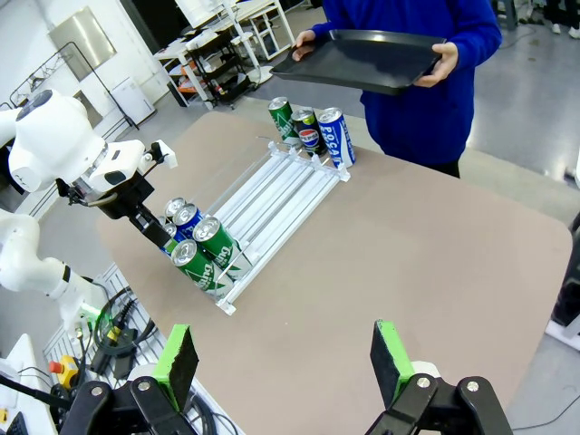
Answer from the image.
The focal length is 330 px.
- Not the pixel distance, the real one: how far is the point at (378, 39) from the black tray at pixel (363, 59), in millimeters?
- The distance separating the point at (378, 39) and the black tray at pixel (363, 59) is roughly 92 mm.
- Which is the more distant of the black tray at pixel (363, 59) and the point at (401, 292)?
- Between the black tray at pixel (363, 59) and the point at (401, 292), the more distant from the lens is the black tray at pixel (363, 59).
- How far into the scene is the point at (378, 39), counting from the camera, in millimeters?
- The distance between the camera and the point at (378, 39) comes out to 651 mm.
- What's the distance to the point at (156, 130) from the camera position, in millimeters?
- The distance from the camera to the point at (156, 130) is 3459 mm.
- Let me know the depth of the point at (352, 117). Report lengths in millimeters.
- In this image, the depth of the point at (352, 117) is roughly 2296 mm.
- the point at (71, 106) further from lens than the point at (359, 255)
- no
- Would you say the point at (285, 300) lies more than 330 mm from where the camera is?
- yes
